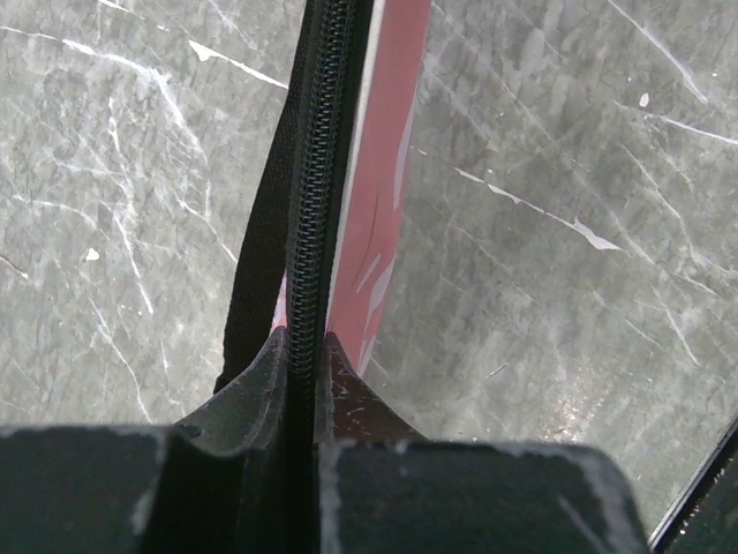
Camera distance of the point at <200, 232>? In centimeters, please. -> 36.1 cm
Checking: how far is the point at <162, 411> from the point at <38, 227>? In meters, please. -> 0.181 m
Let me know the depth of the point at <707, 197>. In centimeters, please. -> 30.6 cm
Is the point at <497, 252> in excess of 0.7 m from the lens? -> no
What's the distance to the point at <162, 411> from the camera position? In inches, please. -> 14.6 in
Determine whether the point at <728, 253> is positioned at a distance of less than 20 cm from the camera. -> no
